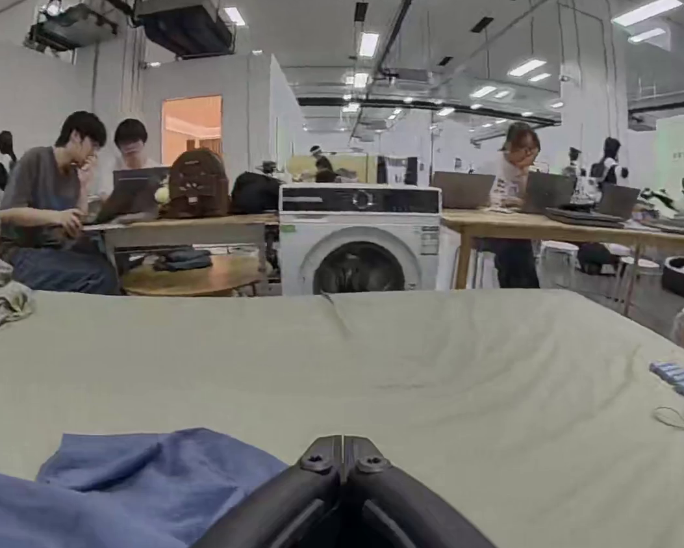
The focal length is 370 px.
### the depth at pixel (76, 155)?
around 1.36 m

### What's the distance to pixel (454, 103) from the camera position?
around 7.53 m

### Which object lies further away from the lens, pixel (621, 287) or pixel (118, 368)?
pixel (621, 287)

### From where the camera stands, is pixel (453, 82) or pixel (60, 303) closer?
pixel (60, 303)

